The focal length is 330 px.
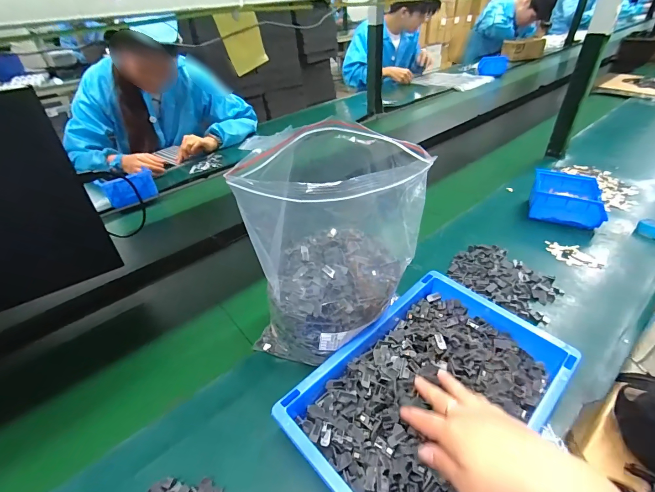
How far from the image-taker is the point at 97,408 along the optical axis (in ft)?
1.492

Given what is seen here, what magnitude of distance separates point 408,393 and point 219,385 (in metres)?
0.255

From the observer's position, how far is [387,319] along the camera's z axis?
1.481ft

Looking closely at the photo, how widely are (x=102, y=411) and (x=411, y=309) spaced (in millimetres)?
446

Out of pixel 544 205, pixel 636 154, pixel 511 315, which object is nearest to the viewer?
pixel 511 315

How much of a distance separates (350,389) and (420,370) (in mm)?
91

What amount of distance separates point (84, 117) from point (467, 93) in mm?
1643

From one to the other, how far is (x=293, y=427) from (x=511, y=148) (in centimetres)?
104.9

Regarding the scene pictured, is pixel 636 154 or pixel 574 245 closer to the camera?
pixel 574 245

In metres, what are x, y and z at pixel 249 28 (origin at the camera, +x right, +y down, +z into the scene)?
(-0.209, -0.586, 0.908)

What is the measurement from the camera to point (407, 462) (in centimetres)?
33.5

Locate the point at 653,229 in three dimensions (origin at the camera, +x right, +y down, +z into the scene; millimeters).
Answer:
(661, -33, 666)

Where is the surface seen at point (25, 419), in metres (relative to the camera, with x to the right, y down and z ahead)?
(-0.406, 0.233, 0.452)

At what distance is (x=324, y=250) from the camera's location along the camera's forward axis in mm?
432

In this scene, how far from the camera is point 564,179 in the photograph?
738 mm

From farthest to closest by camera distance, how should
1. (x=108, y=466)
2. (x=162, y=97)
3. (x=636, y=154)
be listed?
1. (x=636, y=154)
2. (x=162, y=97)
3. (x=108, y=466)

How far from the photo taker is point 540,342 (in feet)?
1.372

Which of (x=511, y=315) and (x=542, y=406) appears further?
(x=511, y=315)

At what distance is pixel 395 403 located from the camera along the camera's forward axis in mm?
373

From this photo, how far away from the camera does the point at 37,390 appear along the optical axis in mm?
510

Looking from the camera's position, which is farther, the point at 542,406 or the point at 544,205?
the point at 544,205

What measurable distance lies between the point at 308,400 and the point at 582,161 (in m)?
1.232

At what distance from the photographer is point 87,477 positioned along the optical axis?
374 millimetres
